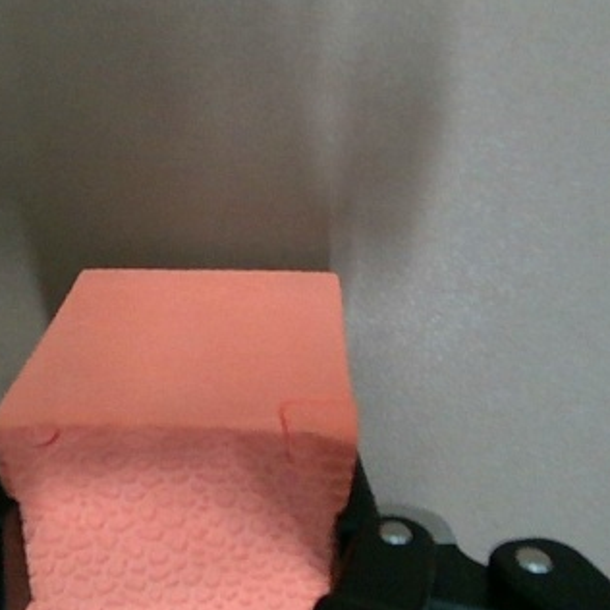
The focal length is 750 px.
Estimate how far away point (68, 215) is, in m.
0.180
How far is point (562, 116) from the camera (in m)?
0.163
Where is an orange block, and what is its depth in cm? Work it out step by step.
Position in the image: (176, 427)
Opposite edges: (0, 465), (352, 465)
Apparent size = 352 − 0 = 352 px
Actual size ≈ 5.7 cm
Depth = focal length × actual size ÷ apparent size = 750 × 5.7 ÷ 352 = 12.1 cm
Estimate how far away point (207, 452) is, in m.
0.121
